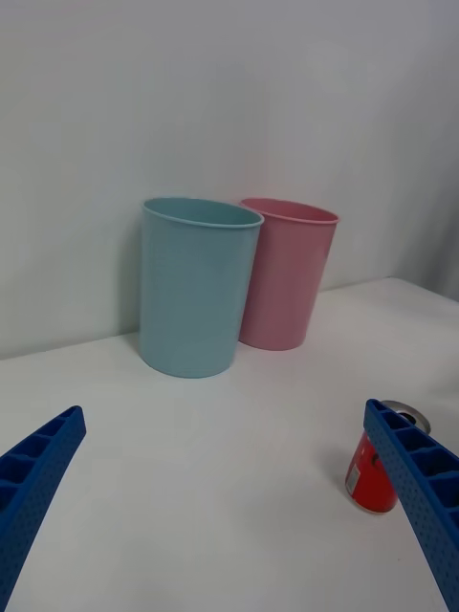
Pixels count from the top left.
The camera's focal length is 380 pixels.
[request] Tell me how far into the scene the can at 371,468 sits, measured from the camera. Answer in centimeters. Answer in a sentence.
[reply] That's 34.7 cm.
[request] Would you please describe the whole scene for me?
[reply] A light blue bin and a pink bin stand side by side on a white surface, close to a pale wall. A red can stands on the surface nearer the camera, partly hidden by the right-hand blue gripper finger.
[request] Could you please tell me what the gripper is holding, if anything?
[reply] The gripper isn't holding anything; its blue fingers are open.
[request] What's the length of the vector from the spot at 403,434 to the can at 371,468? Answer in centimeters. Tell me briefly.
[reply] 25.9 cm or so.
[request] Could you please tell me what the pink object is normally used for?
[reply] Holding trash or waste.
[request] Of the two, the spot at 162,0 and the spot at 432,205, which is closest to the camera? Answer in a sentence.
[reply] The spot at 162,0 is closest.
